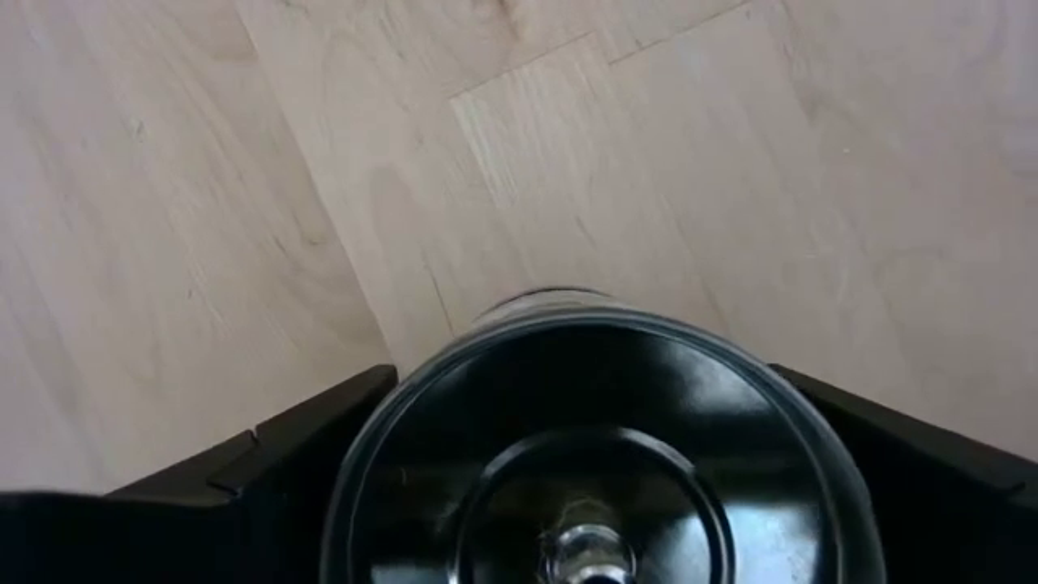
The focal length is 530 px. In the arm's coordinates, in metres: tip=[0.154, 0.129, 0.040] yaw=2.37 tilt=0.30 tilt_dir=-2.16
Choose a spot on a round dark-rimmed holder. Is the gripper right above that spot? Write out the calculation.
Round dark-rimmed holder: at (594, 438)
Spot straight below the gripper: (573, 382)
Gap right in the picture ~ 0.001 m
Gap up in the picture ~ 0.001 m
Picture right, in the arm's axes = (cos(yaw), sin(yaw)) = (cos(2.37), sin(2.37)) = (-0.717, 0.697)
Picture up, in the arm's axes = (-sin(yaw), cos(yaw)) = (-0.697, -0.717)
Move = gap right * picture right + gap up * picture up = 0.001 * (-0.717, 0.697) + 0.001 * (-0.697, -0.717) = (-0.001, 0.000) m
Goal = tip + move = (0.154, 0.129) + (-0.001, 0.000) = (0.153, 0.129) m
Length of the move = sqrt((-0.001)**2 + 0.000**2) = 0.001 m
Lined up (within 0.02 m)? 0.001 < 0.02, so yes
